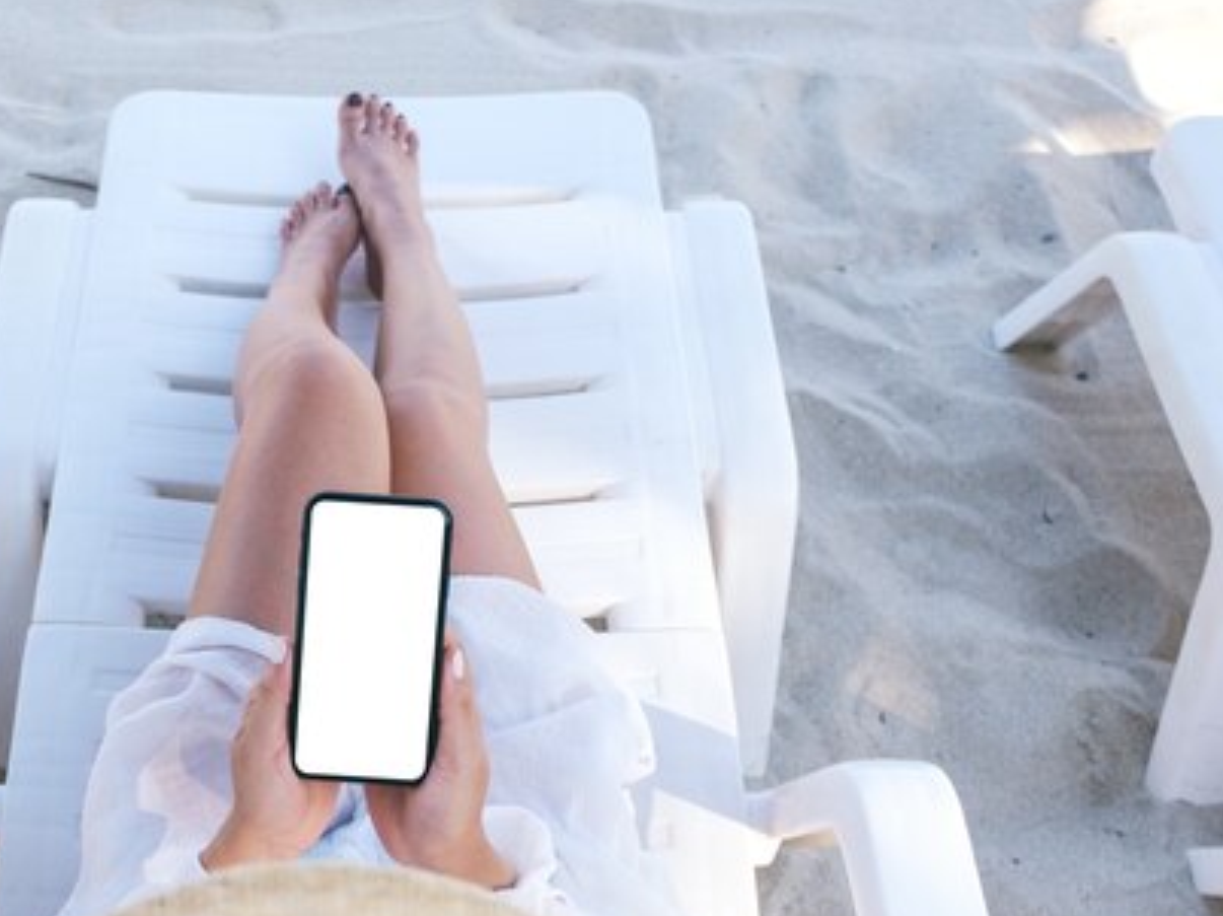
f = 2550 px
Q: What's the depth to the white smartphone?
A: 4.5 feet
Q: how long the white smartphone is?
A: 0.5 feet
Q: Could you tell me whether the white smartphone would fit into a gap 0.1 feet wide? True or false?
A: false
